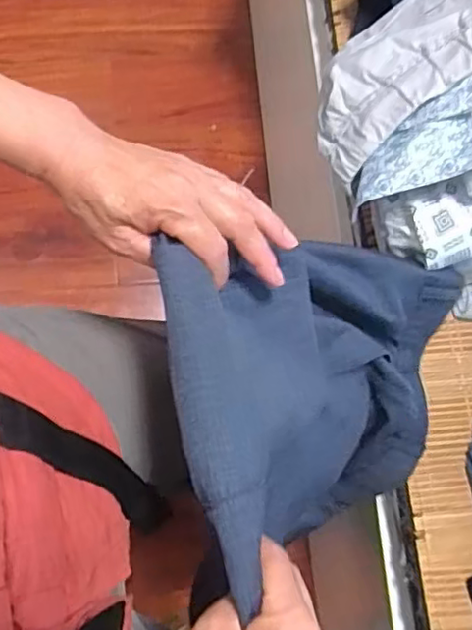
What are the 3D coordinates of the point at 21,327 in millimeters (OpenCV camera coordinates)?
(-169, 9, 472)

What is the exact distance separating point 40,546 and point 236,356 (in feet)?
0.490

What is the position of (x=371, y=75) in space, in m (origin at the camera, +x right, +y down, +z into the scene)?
(0.120, -0.217, 0.551)

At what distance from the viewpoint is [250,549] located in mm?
333

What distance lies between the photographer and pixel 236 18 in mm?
1124

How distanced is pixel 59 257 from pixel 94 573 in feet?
2.397

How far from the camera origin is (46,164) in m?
0.357

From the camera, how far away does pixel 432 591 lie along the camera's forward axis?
62.6 centimetres

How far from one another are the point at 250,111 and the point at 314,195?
0.194m

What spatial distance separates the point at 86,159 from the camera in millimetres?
359

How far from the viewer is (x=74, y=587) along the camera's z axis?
0.364m

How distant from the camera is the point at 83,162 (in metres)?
0.358

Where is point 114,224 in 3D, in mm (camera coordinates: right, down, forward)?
(-75, -56, 365)

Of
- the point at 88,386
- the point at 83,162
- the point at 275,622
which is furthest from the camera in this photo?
the point at 88,386

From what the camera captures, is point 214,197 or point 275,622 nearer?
point 275,622

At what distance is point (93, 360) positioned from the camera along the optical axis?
18.54 inches

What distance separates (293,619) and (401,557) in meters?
0.356

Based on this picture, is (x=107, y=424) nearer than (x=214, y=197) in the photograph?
No

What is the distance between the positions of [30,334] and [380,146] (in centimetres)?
33.8

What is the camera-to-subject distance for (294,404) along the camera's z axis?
42.1cm

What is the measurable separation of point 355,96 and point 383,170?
0.079 meters

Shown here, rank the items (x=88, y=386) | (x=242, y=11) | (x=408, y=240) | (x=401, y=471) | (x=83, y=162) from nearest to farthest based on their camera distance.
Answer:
(x=83, y=162) < (x=88, y=386) < (x=408, y=240) < (x=401, y=471) < (x=242, y=11)

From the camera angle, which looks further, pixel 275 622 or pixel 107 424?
pixel 107 424
